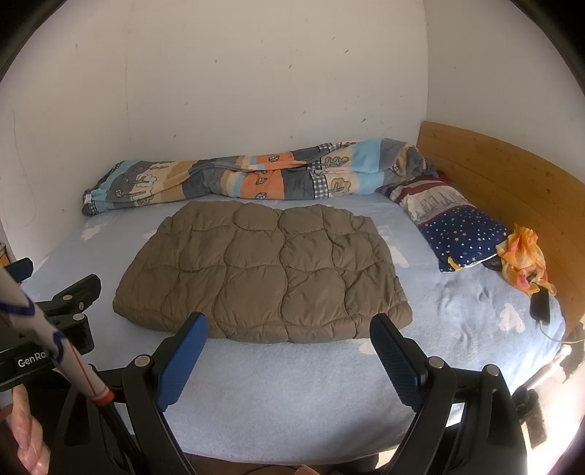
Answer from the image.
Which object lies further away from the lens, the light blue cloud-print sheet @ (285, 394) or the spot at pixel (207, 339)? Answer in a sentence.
The spot at pixel (207, 339) is farther.

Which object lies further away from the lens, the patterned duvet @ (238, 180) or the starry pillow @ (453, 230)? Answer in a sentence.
The patterned duvet is farther.

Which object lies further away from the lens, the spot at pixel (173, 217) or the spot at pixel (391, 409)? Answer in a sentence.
The spot at pixel (173, 217) is farther.

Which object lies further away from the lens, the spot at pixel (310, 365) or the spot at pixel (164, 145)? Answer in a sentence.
The spot at pixel (164, 145) is farther.

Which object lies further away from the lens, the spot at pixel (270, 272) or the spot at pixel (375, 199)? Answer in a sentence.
The spot at pixel (375, 199) is farther.

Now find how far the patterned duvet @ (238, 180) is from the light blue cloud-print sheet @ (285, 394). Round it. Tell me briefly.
79 cm or so.

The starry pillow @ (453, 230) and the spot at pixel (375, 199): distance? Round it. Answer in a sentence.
They're about 40 cm apart.

